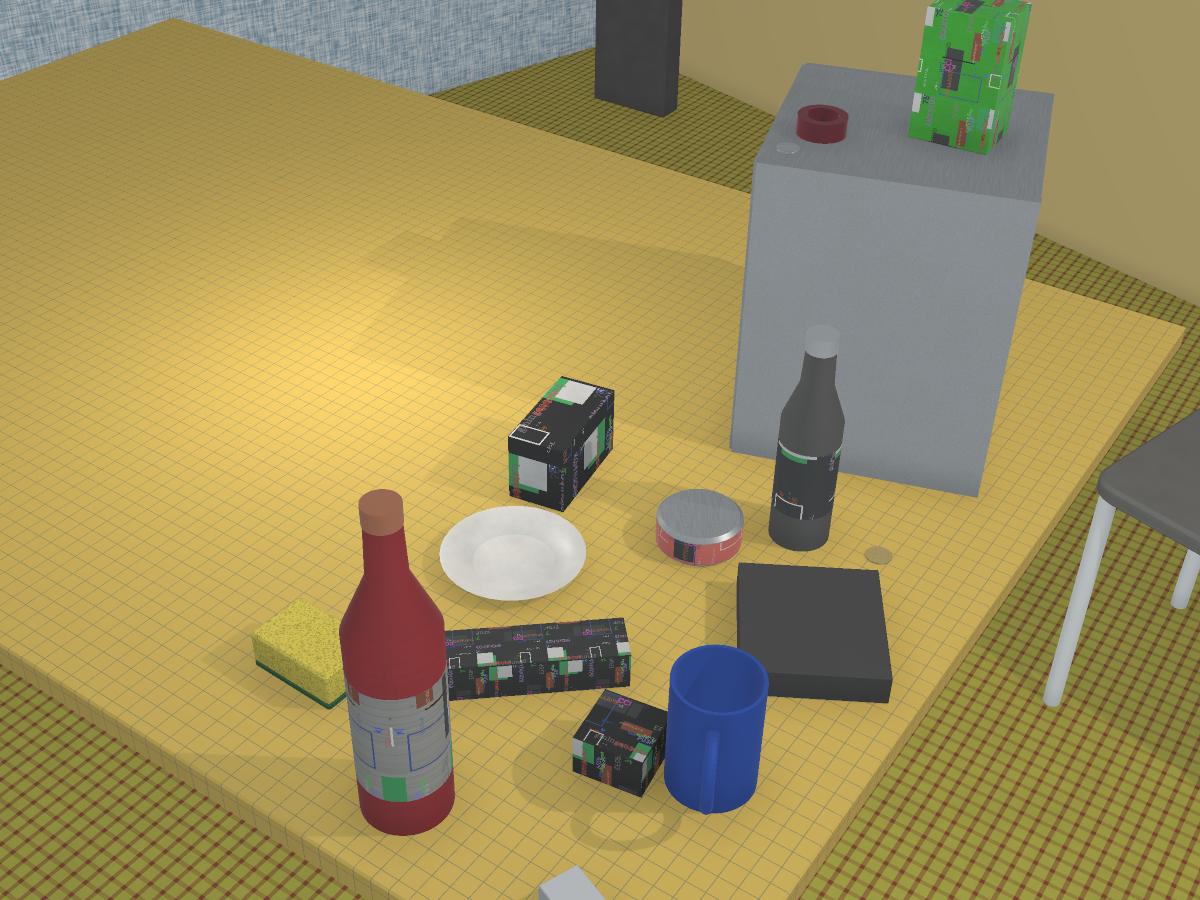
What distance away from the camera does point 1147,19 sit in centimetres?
331.7

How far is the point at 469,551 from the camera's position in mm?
1404

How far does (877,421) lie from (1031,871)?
0.995m

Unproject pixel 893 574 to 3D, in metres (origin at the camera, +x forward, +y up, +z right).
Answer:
(1.398, -0.119, 0.282)

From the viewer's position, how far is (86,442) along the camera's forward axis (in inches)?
60.95

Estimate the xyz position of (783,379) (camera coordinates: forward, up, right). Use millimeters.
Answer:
(1484, 72, 187)

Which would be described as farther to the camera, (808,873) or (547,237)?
(547,237)

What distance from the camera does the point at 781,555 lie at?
4.651 ft

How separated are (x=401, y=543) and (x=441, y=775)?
0.221 meters

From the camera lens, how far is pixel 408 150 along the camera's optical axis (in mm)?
2149

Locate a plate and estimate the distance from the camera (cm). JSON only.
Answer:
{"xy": [512, 553], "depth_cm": 140.7}

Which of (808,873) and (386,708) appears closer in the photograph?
(386,708)

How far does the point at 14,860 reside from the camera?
2.130 meters

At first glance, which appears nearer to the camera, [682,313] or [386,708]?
[386,708]

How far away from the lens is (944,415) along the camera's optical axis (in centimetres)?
145.3

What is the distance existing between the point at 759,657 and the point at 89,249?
110.9 cm

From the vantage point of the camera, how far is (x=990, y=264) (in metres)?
1.347

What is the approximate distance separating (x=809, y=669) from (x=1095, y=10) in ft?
8.745
